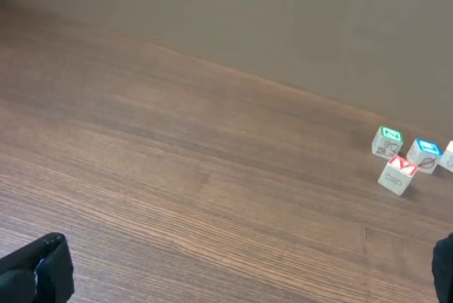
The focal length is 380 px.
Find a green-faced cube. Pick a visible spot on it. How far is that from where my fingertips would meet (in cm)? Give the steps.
Where the fingertips would meet: pixel (256, 253), depth ≈ 9.5 cm
Green-faced cube: pixel (388, 139), depth ≈ 49.4 cm
Ahead = object depth - fingertip depth = 49.4 - 9.5 = 39.9 cm
Right of the fingertips ≈ 16.7 cm
Down from the fingertips ≈ -0.5 cm
Distance = √(ahead² + right² + down²) = √(39.9² + 16.7² + (-0.5)²) = 43.3 cm
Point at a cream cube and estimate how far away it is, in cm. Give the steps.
Location: (395, 177)
Edge pixels: (388, 189), (406, 160)
Size in the image = √((406 - 388)² + (189 - 160)²) = 34 px
Real size ≈ 3.9 cm
Distance = focal length × real size / size in the image = 380 × 3.9 / 34 = 43.6 cm
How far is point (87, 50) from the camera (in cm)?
55.7
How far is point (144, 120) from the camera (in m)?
0.437
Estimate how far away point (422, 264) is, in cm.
35.0
